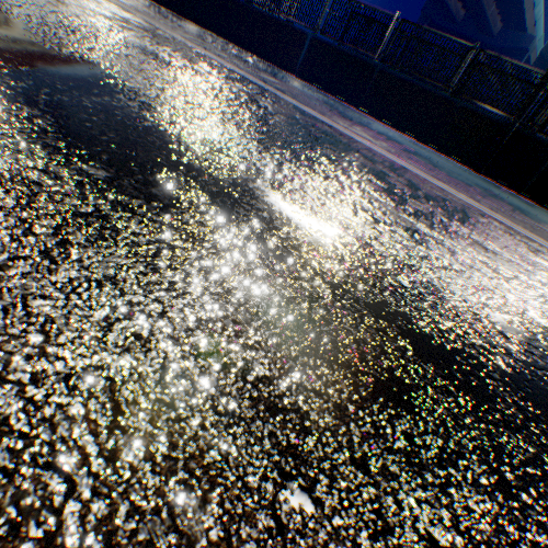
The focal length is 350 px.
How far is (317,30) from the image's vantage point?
12.5 meters

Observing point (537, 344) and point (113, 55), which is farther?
point (113, 55)

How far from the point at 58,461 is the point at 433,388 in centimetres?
89

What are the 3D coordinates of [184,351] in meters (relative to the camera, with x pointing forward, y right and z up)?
(0.71, -0.19, -0.16)

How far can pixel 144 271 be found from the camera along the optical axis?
87cm

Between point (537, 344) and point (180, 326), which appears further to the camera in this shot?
point (537, 344)

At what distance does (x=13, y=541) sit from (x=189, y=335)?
430 mm

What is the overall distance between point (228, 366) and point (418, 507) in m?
0.45

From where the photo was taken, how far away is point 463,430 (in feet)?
2.84

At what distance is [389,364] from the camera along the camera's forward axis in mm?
970

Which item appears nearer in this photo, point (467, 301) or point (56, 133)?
point (56, 133)

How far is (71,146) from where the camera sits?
1.28 m

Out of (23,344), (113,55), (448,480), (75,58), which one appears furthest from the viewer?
(113,55)

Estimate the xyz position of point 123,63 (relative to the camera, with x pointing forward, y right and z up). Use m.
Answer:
(2.86, -1.20, 1.65)

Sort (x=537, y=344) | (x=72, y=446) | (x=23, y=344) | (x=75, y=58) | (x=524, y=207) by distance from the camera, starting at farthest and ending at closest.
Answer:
1. (x=524, y=207)
2. (x=75, y=58)
3. (x=537, y=344)
4. (x=23, y=344)
5. (x=72, y=446)

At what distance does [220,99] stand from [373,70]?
10.2 meters

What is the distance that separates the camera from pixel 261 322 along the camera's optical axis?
89 cm

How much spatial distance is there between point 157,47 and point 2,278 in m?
4.76

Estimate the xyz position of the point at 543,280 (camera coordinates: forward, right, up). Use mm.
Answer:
(2627, 1962, -55)

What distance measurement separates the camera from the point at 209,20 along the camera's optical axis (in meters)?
14.9

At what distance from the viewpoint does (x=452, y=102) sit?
10.6 metres

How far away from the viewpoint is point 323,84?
12631 mm

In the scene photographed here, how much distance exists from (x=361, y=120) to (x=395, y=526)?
9.49 metres
